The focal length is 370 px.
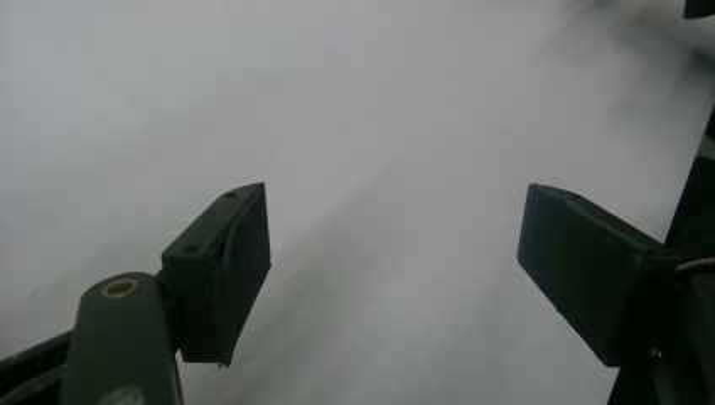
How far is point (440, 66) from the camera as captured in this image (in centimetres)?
21.8

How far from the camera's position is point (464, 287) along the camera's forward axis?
158 mm

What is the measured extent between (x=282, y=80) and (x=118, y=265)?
11.2 centimetres

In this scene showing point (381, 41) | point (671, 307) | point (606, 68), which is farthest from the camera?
point (606, 68)

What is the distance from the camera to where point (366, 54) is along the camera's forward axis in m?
0.208

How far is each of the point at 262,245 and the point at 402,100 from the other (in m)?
0.132

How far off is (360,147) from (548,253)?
0.107 metres

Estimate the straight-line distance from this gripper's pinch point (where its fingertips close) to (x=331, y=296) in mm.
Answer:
52

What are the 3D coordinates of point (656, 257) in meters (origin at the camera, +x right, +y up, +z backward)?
(0.055, -0.010, -0.066)

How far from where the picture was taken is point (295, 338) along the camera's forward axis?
0.135m

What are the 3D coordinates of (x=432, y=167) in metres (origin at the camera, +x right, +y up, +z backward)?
(0.037, 0.017, -0.183)

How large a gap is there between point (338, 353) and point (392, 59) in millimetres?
160

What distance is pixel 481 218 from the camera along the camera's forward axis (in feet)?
0.577

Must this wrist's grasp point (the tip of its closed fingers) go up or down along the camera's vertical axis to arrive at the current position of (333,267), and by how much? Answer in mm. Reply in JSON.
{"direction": "down", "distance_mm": 24}

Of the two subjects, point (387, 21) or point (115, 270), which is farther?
point (387, 21)

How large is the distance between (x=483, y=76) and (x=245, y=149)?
0.150 meters

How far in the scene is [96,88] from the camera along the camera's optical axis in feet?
0.529

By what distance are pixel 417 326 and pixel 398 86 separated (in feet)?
0.415

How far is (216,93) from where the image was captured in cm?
17.4

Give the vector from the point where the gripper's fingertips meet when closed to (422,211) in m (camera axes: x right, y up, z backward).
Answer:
(0.020, -0.002, -0.059)

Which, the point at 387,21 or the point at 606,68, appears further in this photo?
the point at 606,68

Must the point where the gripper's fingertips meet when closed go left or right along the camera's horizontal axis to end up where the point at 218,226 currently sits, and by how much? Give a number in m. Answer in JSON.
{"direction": "left", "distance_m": 0.039}

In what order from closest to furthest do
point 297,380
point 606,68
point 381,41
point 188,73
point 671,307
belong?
1. point 671,307
2. point 297,380
3. point 188,73
4. point 381,41
5. point 606,68

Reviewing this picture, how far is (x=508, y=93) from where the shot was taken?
221 millimetres

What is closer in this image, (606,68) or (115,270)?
(115,270)

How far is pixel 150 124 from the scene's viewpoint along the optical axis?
0.159m

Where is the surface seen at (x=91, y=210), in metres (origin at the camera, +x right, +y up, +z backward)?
(-0.102, -0.003, -0.139)
